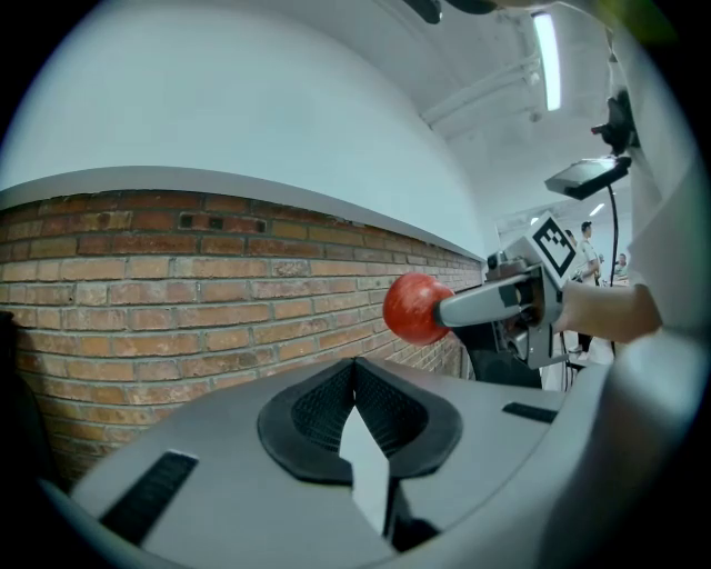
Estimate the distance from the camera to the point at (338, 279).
574 mm
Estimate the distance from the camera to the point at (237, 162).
261 mm
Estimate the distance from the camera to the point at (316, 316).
507 mm
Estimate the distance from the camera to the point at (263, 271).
422 mm
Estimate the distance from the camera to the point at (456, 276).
1407 mm
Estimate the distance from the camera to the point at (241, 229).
388 mm
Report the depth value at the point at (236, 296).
370 mm
